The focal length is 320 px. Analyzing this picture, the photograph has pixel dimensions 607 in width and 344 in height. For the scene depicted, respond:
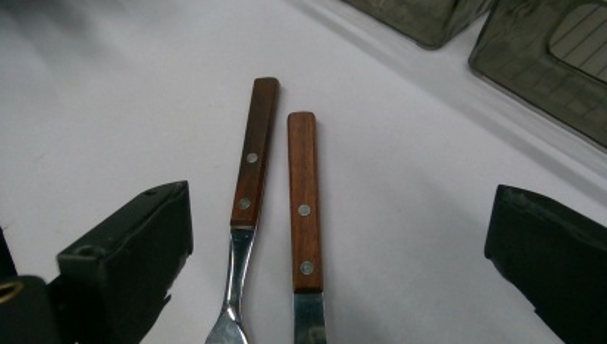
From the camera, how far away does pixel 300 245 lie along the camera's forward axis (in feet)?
0.475

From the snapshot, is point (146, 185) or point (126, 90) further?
point (126, 90)

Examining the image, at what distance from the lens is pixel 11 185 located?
18.9 cm

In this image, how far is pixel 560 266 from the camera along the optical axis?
0.069m

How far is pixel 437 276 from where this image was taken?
140 millimetres

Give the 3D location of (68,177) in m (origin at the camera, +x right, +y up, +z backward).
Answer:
(-0.138, -0.003, -0.188)

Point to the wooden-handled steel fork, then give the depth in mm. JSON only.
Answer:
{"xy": [247, 214], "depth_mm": 155}

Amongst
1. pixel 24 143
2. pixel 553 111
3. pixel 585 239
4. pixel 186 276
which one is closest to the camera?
pixel 585 239

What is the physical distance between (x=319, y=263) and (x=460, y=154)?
9.6cm

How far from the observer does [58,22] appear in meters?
0.273

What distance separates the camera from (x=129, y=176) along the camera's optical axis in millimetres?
184

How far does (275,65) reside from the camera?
21.9cm

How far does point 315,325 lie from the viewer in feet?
0.430

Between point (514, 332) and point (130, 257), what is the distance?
142mm

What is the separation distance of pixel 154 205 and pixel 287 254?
90mm

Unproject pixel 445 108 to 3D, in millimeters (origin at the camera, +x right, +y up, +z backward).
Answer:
(83, 37, -187)

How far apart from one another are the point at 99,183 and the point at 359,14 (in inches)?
8.27
